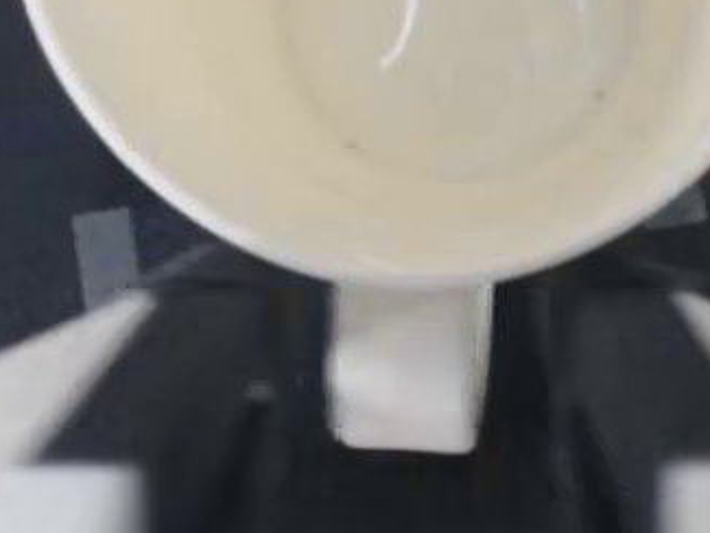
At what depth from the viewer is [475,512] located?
0.219 meters

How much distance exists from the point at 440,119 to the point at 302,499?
0.218ft

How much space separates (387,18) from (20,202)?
69 mm

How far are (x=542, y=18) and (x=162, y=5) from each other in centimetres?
7.1

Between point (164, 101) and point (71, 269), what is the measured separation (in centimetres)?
8.6

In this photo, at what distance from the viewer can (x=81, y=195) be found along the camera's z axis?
224mm

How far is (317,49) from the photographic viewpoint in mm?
196

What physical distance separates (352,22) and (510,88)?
0.025m

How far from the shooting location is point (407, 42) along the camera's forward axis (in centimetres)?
19.7

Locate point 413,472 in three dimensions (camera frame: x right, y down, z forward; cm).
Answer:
(0.9, 3.3, 22.0)

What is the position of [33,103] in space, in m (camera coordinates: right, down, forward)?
(-0.051, -0.026, 0.224)

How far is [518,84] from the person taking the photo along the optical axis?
0.667 ft

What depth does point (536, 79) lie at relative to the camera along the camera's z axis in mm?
204

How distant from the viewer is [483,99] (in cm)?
20.0

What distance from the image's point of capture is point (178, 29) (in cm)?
15.6

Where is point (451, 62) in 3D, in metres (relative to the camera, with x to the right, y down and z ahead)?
(0.014, -0.029, 0.199)

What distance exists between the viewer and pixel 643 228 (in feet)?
0.705
